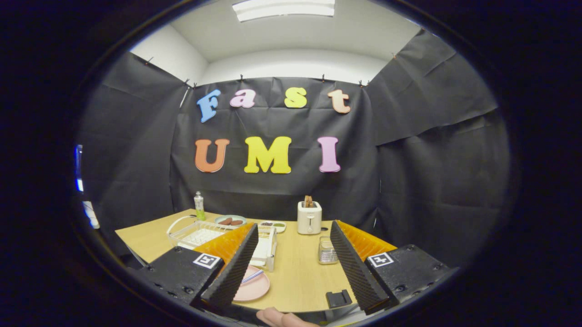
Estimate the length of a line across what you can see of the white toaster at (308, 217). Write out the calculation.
Physical size ≈ 11.8 cm
Edges: (297, 217), (321, 217)
Size in pixels = 321 - 297 = 24 px
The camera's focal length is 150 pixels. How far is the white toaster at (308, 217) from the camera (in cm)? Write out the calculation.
Distance from the camera = focal length · physical size / size in pixels = 150 · 11.8 / 24 = 73.8 cm
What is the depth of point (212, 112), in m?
1.039
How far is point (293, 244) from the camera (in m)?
0.568
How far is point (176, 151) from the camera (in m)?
0.944
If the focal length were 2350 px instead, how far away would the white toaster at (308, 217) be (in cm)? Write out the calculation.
Distance from the camera = focal length · physical size / size in pixels = 2350 · 11.8 / 24 = 1155.4 cm
